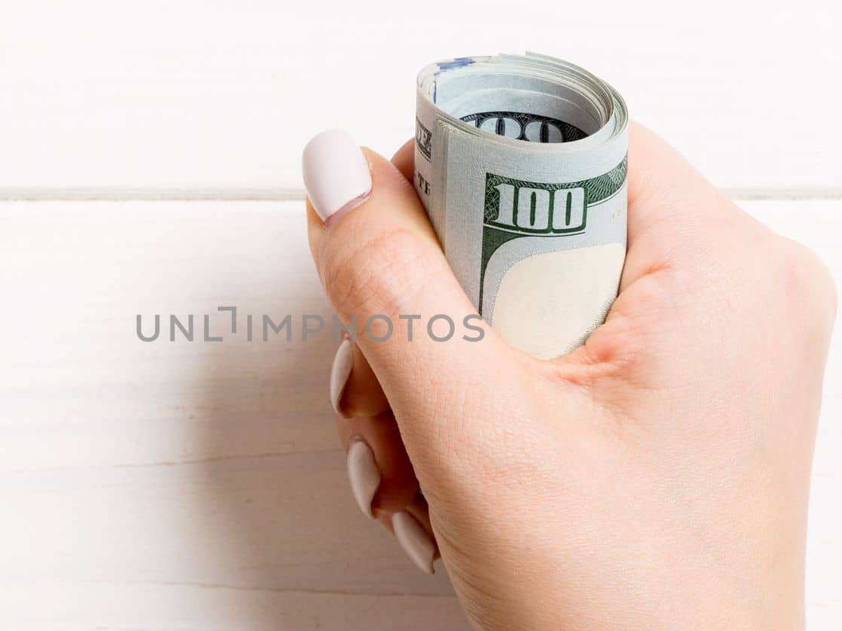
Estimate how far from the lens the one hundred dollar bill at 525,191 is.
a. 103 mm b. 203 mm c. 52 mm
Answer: b. 203 mm
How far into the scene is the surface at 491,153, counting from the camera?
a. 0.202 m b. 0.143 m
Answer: a. 0.202 m
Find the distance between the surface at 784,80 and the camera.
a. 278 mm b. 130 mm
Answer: a. 278 mm
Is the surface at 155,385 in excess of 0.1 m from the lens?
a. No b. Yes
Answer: b. Yes
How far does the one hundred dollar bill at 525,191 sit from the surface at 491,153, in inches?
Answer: 0.3 in
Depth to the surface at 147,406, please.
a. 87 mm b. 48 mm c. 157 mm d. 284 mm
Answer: d. 284 mm
